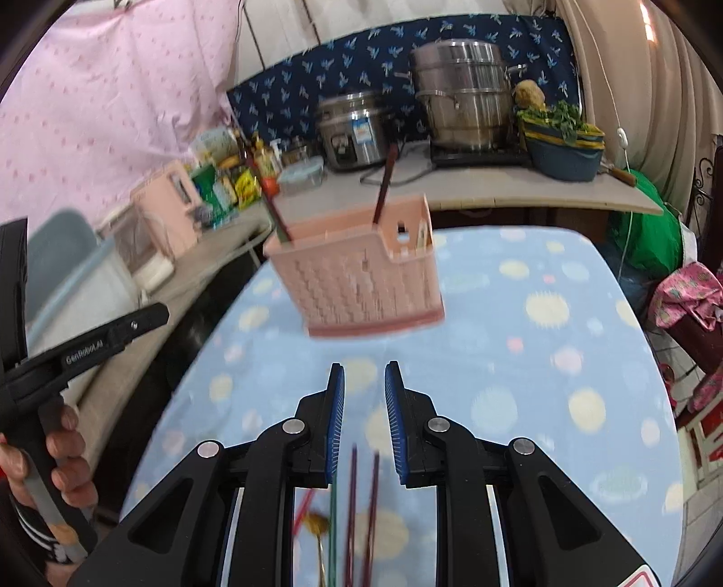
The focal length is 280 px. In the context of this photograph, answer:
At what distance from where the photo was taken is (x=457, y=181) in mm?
606

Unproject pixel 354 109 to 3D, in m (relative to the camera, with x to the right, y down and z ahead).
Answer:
(-0.029, -0.589, 0.700)

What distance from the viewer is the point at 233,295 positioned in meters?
0.762

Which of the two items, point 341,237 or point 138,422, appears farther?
point 138,422

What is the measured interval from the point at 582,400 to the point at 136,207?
937 mm

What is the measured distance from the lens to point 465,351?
30.0 cm

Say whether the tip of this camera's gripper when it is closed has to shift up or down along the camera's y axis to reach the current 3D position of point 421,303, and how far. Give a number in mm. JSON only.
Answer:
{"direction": "up", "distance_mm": 37}

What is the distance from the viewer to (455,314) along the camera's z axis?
0.346 metres

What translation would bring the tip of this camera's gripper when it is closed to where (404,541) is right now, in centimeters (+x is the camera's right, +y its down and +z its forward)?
(3.3, 16.5, 4.2)

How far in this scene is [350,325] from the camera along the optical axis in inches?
14.06

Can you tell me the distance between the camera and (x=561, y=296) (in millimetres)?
313

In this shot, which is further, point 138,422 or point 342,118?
point 342,118

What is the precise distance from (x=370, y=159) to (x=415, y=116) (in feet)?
1.193

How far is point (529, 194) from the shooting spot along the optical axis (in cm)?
49.2

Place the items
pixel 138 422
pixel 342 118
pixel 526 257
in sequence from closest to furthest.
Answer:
pixel 526 257, pixel 138 422, pixel 342 118

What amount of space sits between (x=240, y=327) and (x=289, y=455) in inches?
17.09

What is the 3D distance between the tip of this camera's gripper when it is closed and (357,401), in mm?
180

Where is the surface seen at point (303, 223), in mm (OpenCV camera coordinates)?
(-75, -100, 335)

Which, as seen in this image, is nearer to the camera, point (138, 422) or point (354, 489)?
point (354, 489)

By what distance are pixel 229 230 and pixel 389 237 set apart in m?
0.527

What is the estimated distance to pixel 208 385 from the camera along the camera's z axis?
36.6 centimetres

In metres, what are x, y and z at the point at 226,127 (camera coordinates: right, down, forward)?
(-0.637, -0.819, 0.999)

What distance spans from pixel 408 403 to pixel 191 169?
3.806ft

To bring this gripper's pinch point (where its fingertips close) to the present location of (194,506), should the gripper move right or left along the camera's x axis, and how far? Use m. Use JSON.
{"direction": "left", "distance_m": 0.040}

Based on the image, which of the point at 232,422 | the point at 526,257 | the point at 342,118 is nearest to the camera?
the point at 232,422

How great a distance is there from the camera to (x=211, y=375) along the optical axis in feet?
1.251

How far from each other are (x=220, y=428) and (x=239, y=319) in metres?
0.219
